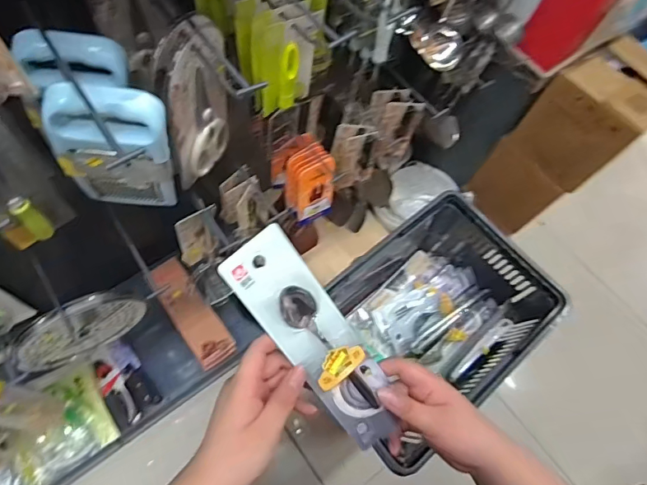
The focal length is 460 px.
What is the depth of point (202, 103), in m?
0.630
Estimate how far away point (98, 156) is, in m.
0.558
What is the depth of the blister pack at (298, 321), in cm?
42.8
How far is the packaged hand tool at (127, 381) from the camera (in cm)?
129.2
